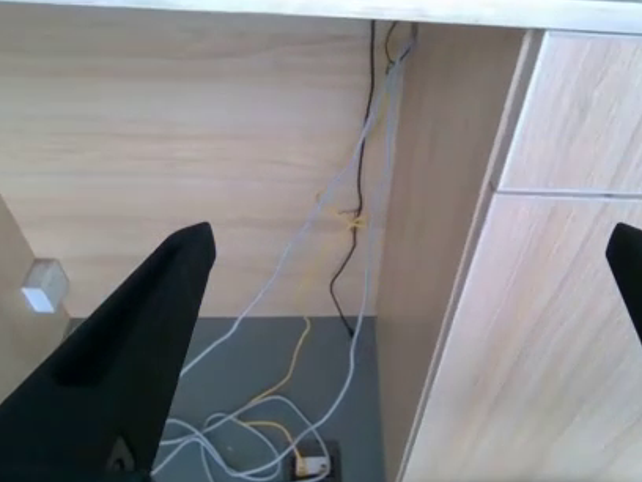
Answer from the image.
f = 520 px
[INFO] distance camera to the spot at (x=368, y=10): 30 cm
[INFO] the spot at (x=512, y=396) distance from viewpoint: 57 cm
[INFO] the spot at (x=38, y=284) distance from lens: 103 cm
